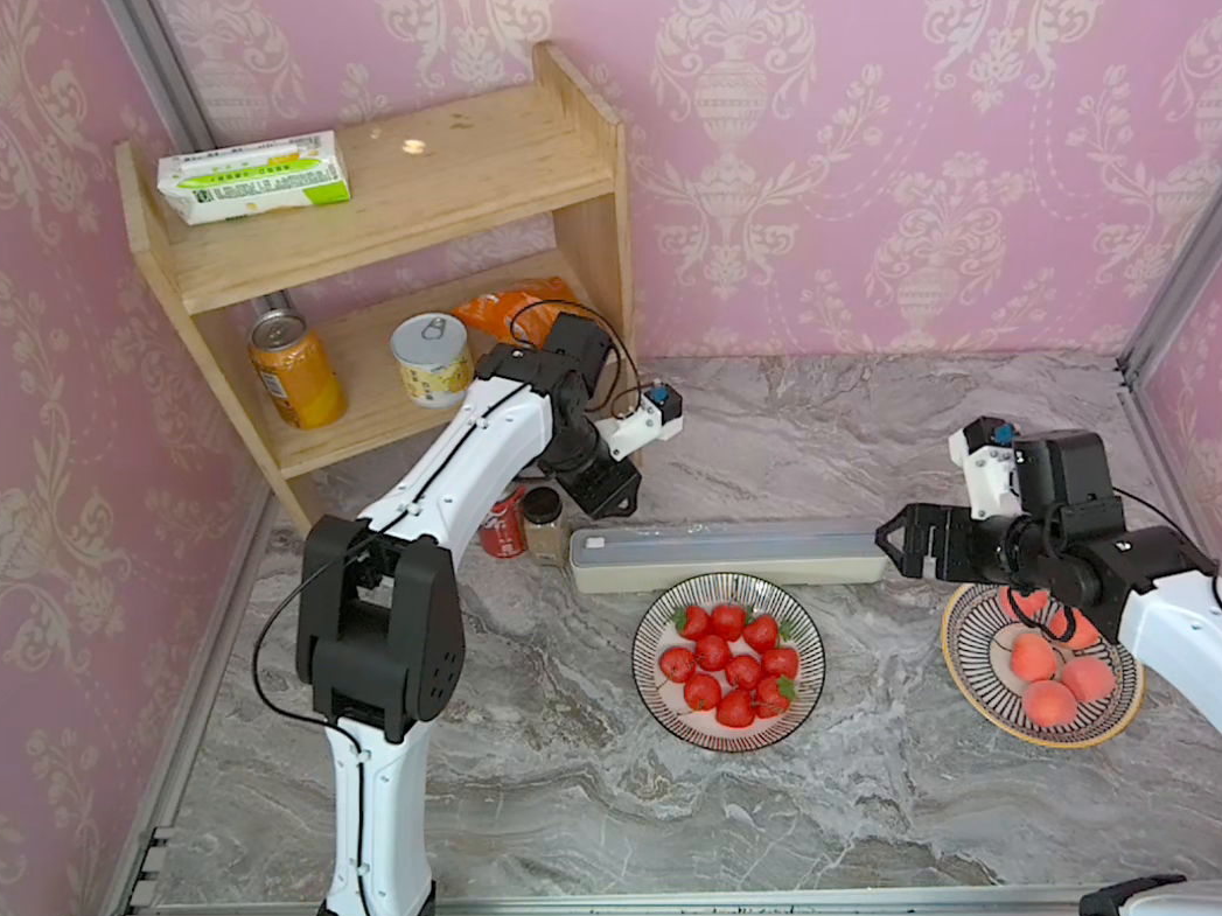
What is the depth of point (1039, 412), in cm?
117.8
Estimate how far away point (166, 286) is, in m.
0.664
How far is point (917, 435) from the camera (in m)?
1.151
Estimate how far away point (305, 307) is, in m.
1.192
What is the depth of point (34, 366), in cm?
75.8
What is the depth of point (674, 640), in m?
0.939
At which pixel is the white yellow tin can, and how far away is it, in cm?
(431, 351), 86.4 cm
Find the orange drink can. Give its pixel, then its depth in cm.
(294, 365), 80.1 cm
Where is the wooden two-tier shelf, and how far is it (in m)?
(349, 293), 1.170 m
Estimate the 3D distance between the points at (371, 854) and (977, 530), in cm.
54.0
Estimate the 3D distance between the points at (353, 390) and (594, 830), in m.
0.511
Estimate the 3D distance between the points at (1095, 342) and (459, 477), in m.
1.014
